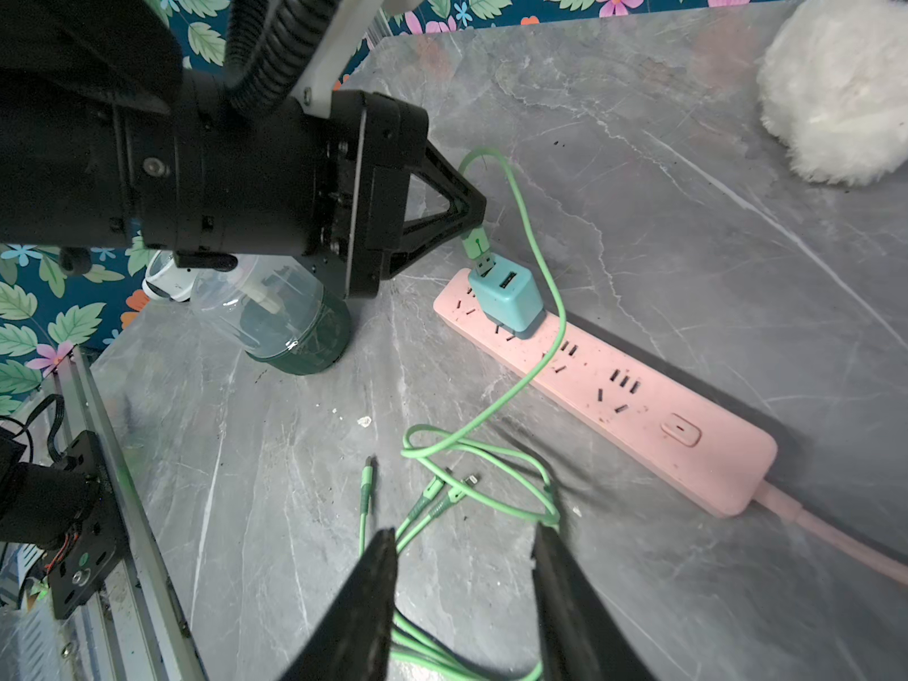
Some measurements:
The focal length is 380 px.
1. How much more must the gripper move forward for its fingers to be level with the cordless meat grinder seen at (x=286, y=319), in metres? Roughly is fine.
0.21 m
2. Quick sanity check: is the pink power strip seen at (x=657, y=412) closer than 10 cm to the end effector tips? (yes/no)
No
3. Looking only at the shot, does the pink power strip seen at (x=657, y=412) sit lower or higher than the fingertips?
Higher
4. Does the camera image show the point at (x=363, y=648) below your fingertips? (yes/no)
Yes
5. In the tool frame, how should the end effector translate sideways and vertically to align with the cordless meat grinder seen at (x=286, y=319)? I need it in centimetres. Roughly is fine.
13 cm to the left, 4 cm down
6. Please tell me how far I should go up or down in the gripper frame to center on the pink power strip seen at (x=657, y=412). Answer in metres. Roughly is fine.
0.04 m down
